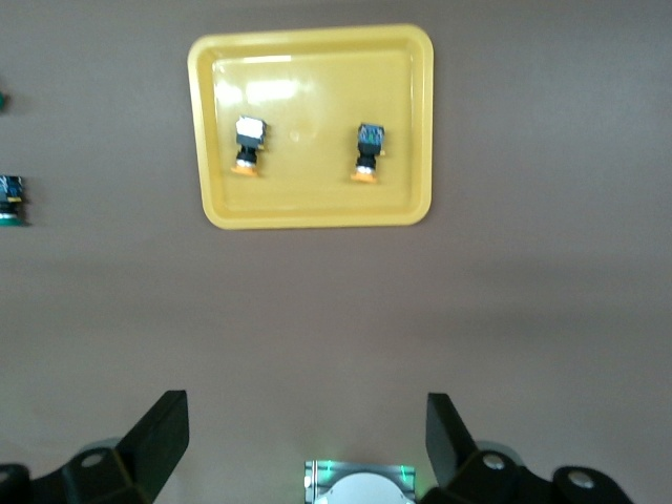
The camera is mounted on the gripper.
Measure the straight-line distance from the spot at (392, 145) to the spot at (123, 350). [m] 0.562m
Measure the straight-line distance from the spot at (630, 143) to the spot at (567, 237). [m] 0.155m
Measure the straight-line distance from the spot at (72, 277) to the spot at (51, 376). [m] 0.197m
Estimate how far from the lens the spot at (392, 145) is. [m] 0.595m
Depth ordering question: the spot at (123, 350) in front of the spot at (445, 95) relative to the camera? no
